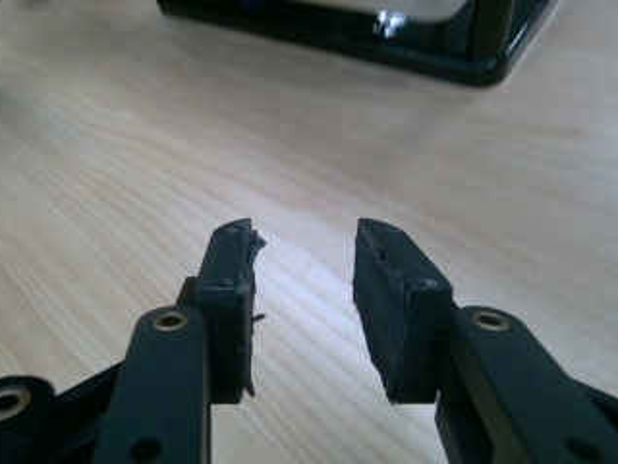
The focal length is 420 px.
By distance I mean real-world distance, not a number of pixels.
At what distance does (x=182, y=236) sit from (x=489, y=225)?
14.0 cm

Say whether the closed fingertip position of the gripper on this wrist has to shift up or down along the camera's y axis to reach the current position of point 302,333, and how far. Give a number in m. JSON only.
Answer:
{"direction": "down", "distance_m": 0.034}

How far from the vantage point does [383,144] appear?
0.693 feet

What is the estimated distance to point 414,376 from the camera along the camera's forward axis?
0.076 metres

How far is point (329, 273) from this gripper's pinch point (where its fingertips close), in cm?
6.9

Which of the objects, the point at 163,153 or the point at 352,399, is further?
the point at 163,153

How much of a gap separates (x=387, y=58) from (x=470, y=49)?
0.044 metres

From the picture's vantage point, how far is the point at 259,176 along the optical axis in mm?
217

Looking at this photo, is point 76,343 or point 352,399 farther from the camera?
point 76,343

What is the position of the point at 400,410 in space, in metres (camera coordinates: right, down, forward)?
(0.031, 0.062, 0.148)

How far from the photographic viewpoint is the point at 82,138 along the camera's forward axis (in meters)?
0.267

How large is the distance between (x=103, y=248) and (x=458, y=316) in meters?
0.194

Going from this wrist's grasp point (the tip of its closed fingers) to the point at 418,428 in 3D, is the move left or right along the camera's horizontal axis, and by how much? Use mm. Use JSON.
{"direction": "right", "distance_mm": 38}

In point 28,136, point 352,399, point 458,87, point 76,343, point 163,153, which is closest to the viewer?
point 352,399

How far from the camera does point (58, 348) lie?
0.613ft

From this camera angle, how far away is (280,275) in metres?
0.185

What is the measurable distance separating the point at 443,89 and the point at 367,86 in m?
0.040

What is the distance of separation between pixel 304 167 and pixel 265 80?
0.257 ft

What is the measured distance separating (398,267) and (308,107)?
7.07 inches

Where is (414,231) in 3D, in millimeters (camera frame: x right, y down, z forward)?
(44, 0, 183)

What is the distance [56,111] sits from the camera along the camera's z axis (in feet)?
0.954

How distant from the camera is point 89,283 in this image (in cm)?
20.3

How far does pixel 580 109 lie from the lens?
7.82 inches

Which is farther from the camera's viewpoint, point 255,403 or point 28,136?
point 28,136

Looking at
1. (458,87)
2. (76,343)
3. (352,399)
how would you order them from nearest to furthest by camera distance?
(352,399) < (76,343) < (458,87)

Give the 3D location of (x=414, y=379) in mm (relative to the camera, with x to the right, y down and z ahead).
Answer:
(18, 26, 76)

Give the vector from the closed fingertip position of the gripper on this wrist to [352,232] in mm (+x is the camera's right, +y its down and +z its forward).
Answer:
(20, -6, 76)
